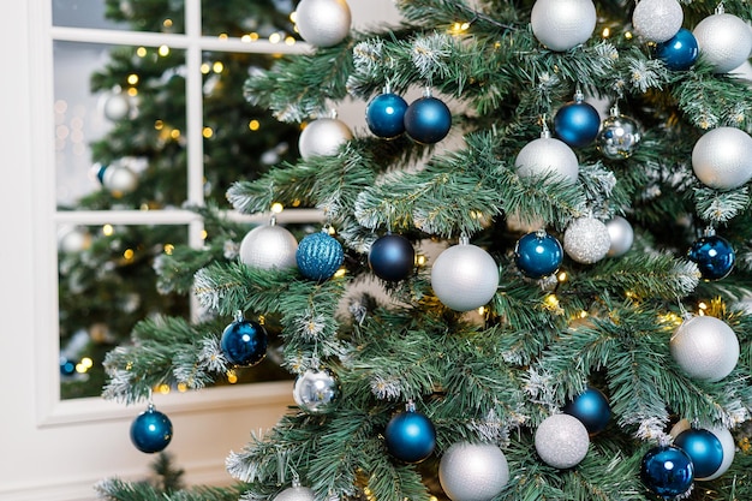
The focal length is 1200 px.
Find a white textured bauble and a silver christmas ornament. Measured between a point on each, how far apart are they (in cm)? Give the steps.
White textured bauble: at (705, 347), depth ≈ 139.4 cm
Silver christmas ornament: at (464, 276), depth ≈ 137.3 cm
Gap across the image ≈ 29.4 cm
Depth gap = 139.4 - 137.3 = 2.1 cm
Distance = √(gap across the image² + depth gap²) = √(29.4² + 2.1²) = 29.5 cm
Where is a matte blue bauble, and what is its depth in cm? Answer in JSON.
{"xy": [410, 436], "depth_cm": 135.0}
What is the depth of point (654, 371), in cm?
140.3
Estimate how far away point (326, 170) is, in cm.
148.4
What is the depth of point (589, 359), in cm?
141.7
